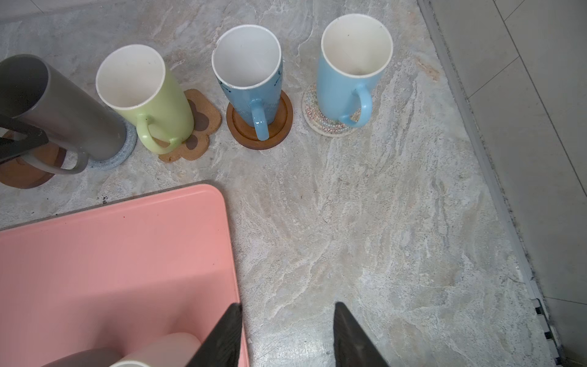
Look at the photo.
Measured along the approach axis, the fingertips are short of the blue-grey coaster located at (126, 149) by 27.7 centimetres.
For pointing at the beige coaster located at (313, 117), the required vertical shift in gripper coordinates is up.
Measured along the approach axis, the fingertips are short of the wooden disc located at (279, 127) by 28.2 centimetres.
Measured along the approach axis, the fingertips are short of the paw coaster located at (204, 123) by 29.7 centimetres.
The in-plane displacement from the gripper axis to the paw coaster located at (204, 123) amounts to 12.7 centimetres left and 3.7 centimetres up.
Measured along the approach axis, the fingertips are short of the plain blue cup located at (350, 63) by 28.0 centimetres.
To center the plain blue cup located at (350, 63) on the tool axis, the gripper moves 10.0 centimetres right and 11.5 centimetres up.
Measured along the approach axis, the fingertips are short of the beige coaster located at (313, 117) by 29.4 centimetres.
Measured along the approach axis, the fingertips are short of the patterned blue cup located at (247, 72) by 26.9 centimetres.
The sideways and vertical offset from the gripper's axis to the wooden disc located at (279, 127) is 0.2 centimetres left and 3.2 centimetres up.
